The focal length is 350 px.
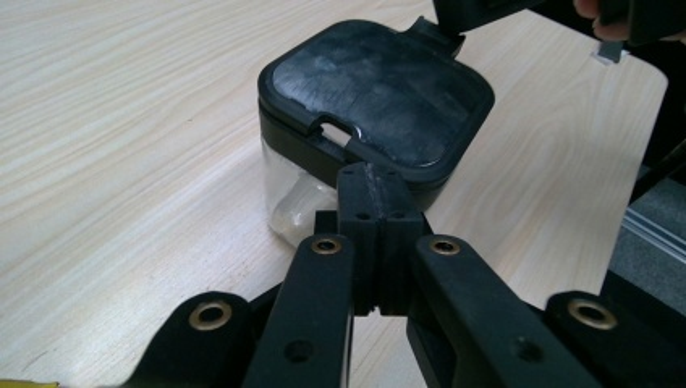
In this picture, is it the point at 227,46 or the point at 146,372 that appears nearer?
the point at 146,372

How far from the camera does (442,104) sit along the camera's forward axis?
0.407 feet

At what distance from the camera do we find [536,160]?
24.6 cm

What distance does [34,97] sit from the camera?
0.218 m

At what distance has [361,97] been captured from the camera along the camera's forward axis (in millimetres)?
119

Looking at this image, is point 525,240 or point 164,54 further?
point 164,54

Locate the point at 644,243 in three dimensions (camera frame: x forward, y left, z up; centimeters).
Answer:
(99.1, -85.8, -14.0)

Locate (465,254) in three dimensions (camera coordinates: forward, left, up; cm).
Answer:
(7.1, -2.5, -1.2)

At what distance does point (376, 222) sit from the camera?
7.7 centimetres

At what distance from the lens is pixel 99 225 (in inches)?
6.88

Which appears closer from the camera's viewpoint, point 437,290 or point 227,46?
point 437,290

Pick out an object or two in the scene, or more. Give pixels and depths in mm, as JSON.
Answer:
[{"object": "black lid", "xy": [381, 92], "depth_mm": 123}]

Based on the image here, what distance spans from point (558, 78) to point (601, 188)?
125mm

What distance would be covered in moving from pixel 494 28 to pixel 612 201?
0.208 metres

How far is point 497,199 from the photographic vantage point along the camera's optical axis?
220 mm

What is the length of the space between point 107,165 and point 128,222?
4.2cm

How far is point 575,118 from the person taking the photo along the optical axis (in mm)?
280

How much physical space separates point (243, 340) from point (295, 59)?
100 millimetres
